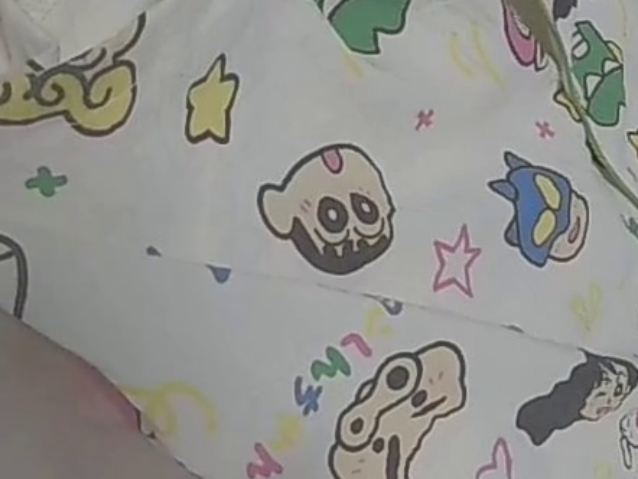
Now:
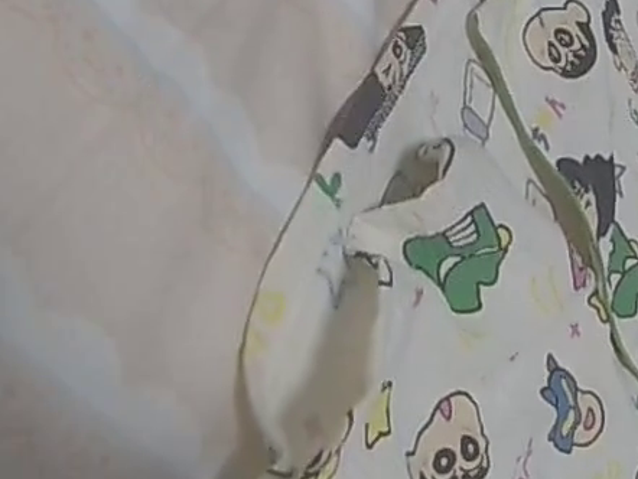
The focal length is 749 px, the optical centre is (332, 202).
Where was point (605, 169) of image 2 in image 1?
out of view
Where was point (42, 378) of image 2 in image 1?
out of view
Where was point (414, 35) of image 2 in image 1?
out of view
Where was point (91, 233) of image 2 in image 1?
out of view
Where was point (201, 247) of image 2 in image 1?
out of view
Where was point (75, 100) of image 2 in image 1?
out of view
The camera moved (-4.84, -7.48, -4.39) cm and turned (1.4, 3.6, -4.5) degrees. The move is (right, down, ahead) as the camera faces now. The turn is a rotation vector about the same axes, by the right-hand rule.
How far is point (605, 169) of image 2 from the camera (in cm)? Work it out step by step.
Match in image 1: out of view, so can't triangulate
Depth: about 34.3 cm
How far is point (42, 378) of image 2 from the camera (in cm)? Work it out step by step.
Match in image 1: out of view, so can't triangulate
Depth: about 15.7 cm
